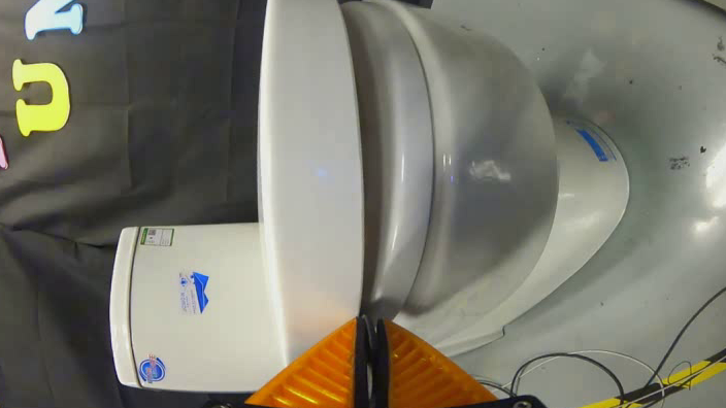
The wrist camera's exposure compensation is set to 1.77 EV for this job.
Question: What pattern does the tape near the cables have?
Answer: Yellow and black stripes

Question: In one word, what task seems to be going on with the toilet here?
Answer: Manipulation

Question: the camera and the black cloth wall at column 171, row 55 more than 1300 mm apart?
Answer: No

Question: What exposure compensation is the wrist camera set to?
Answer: 1.77 EV

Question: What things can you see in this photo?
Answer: A white toilet with its lid and seat raised, a dark cloth, colourful letters, some cables, yellow and black tape, and orange gripper fingers.

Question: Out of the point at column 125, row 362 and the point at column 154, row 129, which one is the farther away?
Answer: The point at column 154, row 129

